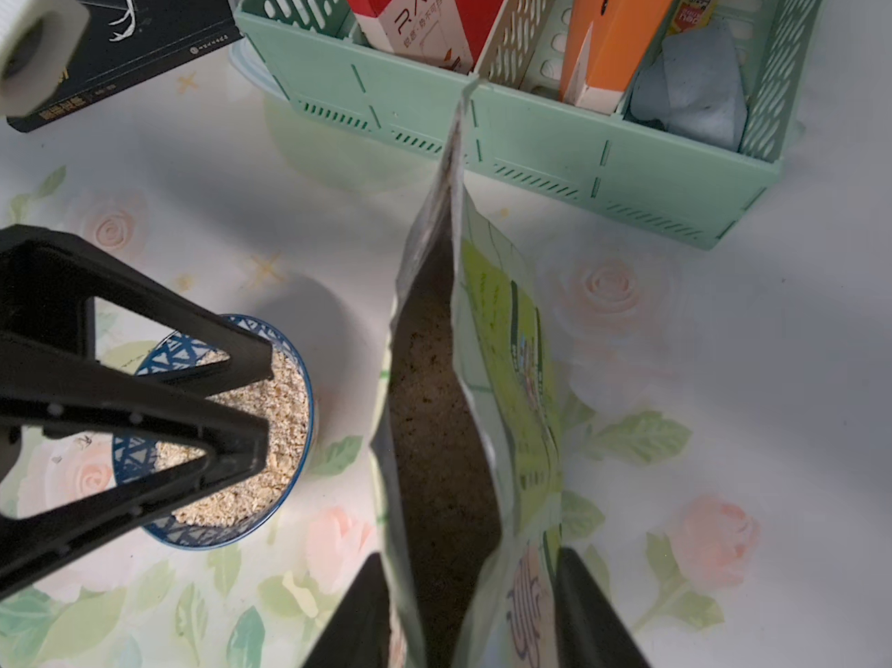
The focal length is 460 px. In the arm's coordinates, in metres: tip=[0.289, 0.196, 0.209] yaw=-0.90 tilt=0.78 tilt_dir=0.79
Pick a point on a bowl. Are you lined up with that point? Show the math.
Bowl: at (181, 534)
Where the gripper would land if it went straight down: (499, 499)
Gap right in the picture ≈ -0.174 m
Gap up in the picture ≈ -0.016 m
Picture right, in the arm's axes = (cos(yaw), sin(yaw)) = (cos(-0.90), sin(-0.90)) = (0.622, -0.783)
Picture up, in the arm's axes = (-sin(yaw), cos(yaw)) = (0.783, 0.622)
Move = gap right * picture right + gap up * picture up = -0.174 * (0.622, -0.783) + (-0.016) * (0.783, 0.622) = (-0.121, 0.126) m
Goal = tip + move = (0.289, 0.196) + (-0.121, 0.126) = (0.168, 0.322) m
Distance to move = sqrt((-0.121)^2 + 0.126^2) = 0.175 m
Lined up (within 0.02 m)? 0.175 >= 0.02, so no
